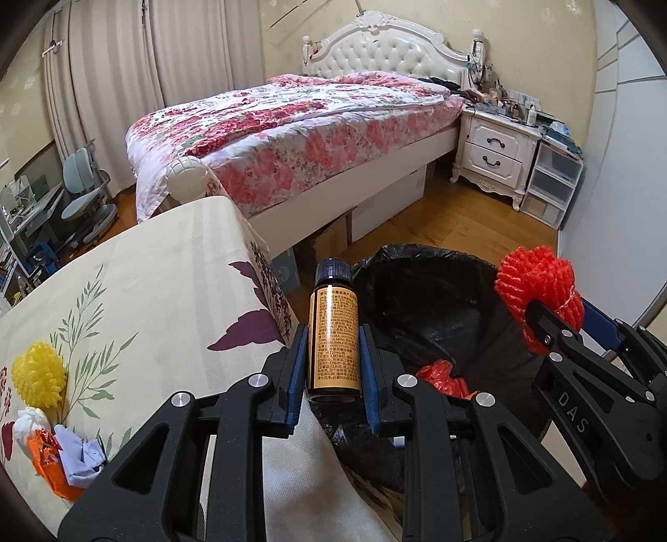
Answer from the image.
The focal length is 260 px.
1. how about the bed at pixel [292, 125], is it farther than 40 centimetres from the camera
yes
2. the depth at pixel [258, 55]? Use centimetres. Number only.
218
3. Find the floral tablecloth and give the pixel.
[146, 292]
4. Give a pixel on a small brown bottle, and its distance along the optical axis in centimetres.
[333, 337], 10 centimetres
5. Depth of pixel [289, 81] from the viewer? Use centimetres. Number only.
184
